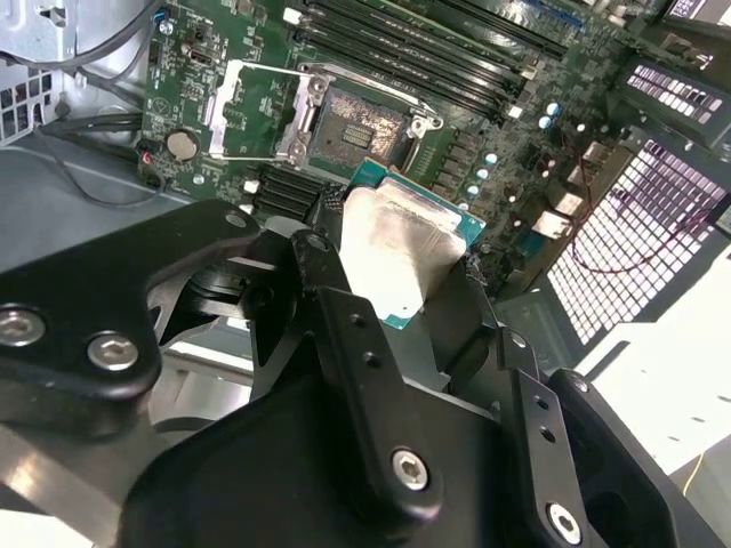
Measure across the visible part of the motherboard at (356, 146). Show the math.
Actual size ≈ 32.0 cm
Endpoints: (143, 146), (612, 146)
Apparent size = 612 − 143 = 469 px
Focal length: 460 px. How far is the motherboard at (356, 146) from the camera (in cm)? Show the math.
Distance from the camera = focal length × actual size ÷ apparent size = 460 × 32.0 ÷ 469 = 31.4 cm
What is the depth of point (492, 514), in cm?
7.0
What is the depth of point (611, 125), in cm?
30.2
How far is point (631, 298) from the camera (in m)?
0.248
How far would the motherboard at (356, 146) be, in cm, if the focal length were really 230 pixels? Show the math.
Distance from the camera = focal length × actual size ÷ apparent size = 230 × 32.0 ÷ 469 = 15.7 cm
